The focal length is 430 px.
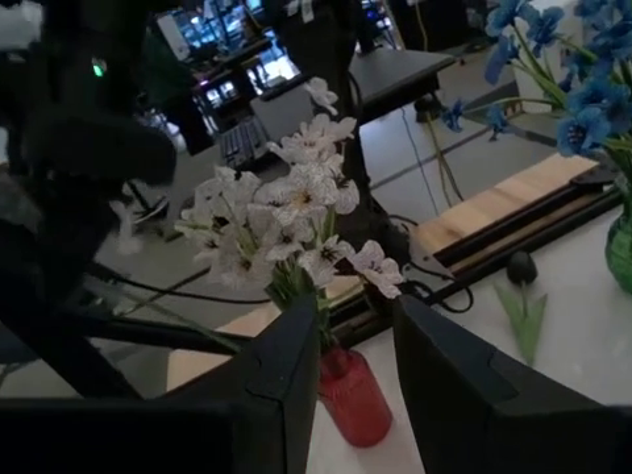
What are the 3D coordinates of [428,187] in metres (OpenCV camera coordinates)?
(0.633, -0.278, 2.416)

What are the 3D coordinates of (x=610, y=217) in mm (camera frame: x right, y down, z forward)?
(396, -26, 571)

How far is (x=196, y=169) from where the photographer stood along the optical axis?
1.240 meters

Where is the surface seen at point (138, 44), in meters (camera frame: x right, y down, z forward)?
(-0.109, -0.119, 0.264)

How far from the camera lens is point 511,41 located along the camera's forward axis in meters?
0.339

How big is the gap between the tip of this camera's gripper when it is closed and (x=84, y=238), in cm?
21.3

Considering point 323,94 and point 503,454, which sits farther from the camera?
point 323,94

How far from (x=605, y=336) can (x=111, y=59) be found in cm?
50.3

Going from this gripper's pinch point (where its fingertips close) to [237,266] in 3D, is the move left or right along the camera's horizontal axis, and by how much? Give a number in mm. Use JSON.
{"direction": "left", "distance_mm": 65}

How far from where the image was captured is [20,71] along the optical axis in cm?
22.7

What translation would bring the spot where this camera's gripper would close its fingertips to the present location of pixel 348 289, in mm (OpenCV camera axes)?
(38, 60, 548)

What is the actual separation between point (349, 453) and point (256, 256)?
27.4 cm

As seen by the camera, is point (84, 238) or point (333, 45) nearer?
point (84, 238)

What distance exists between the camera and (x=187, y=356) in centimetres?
68.4

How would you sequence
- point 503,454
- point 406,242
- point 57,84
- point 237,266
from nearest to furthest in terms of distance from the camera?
point 503,454 → point 57,84 → point 237,266 → point 406,242

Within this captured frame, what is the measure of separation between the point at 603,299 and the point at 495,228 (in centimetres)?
18.0

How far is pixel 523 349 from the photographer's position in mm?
460

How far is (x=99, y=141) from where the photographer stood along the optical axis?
0.634 ft

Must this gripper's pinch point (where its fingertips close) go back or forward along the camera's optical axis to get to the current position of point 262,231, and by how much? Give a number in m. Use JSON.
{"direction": "forward", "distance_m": 0.182}

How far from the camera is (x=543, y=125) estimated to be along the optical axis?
8.408 feet

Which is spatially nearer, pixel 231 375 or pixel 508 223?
pixel 231 375

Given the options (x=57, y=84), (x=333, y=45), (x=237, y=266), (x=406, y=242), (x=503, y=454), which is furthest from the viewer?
(x=406, y=242)

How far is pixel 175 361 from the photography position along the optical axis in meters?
0.686

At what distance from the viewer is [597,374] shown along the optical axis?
0.410 metres

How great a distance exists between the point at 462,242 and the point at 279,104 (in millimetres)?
812

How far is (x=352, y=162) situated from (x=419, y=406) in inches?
16.98

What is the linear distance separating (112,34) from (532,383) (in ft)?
0.918
